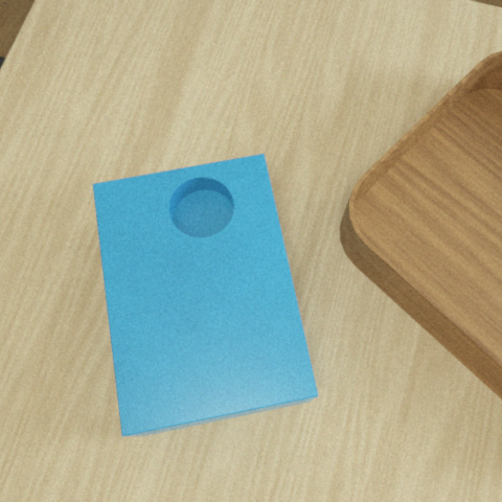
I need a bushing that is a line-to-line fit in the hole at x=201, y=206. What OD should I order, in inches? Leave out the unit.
1.2

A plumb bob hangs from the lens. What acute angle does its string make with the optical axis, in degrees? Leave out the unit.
18

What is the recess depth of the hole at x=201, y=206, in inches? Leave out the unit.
0.6

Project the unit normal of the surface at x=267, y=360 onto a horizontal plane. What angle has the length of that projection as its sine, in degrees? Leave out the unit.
0

